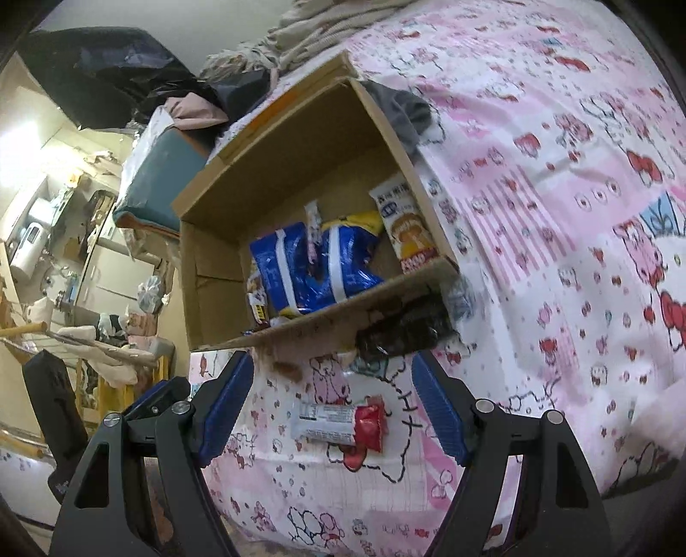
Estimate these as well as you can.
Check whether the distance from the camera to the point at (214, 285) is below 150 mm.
no
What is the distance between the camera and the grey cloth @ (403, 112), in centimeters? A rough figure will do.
The grey cloth @ (403, 112) sits about 26 cm away.
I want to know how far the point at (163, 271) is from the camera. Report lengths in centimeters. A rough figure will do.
224 cm, roughly.
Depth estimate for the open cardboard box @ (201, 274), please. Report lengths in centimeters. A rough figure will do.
Approximately 32 cm.
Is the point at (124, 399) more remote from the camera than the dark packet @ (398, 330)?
yes
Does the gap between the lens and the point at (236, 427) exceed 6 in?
yes
